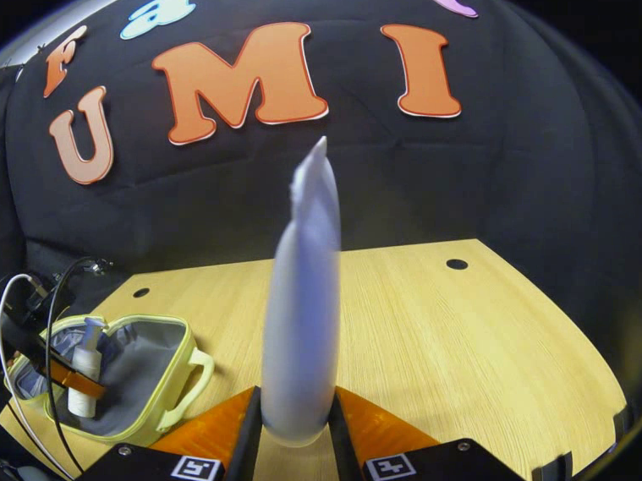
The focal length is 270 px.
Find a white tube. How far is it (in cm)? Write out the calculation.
Pixel: (304, 296)
Edge pixels: (270, 289), (338, 293)
Size in pixels = sqrt((338 - 270)**2 + (293 - 289)**2) = 68 px
Real size ~ 2.7 cm
Depth = focal length * real size / size in pixels = 270 * 2.7 / 68 = 10.7 cm
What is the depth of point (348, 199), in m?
0.610
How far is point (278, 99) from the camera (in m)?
0.457
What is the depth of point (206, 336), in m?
0.483
